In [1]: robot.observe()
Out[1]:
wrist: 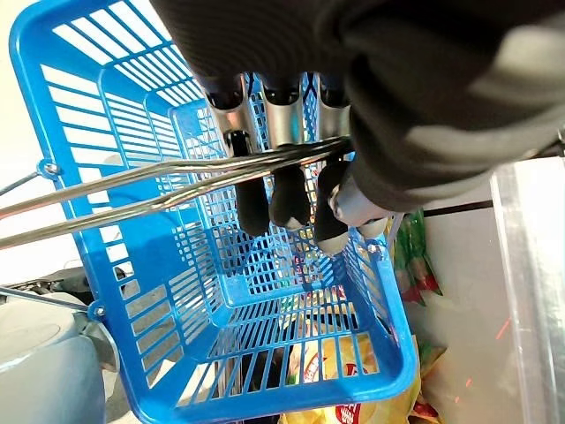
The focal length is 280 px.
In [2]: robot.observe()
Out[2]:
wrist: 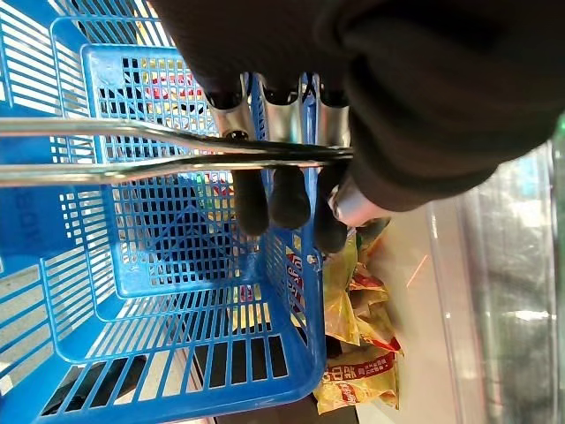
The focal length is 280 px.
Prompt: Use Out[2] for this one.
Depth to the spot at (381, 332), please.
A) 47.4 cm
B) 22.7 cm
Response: A

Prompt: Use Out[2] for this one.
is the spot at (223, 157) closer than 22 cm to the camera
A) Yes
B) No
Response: A

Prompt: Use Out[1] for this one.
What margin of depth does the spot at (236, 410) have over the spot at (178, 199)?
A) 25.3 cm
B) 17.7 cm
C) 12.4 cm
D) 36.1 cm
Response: C

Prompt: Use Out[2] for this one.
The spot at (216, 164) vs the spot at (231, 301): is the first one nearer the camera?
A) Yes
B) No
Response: A

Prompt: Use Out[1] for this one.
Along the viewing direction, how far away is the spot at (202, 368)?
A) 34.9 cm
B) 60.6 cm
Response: A

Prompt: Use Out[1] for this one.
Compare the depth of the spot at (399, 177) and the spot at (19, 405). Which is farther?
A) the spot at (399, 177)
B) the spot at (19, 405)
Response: B

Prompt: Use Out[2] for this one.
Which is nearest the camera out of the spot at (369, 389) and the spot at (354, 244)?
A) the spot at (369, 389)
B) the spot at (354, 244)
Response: B

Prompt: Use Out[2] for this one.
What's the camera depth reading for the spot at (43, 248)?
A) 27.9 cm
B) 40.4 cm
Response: A

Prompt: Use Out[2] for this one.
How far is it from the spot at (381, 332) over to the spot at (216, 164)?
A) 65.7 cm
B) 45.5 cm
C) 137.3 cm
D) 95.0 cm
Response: B

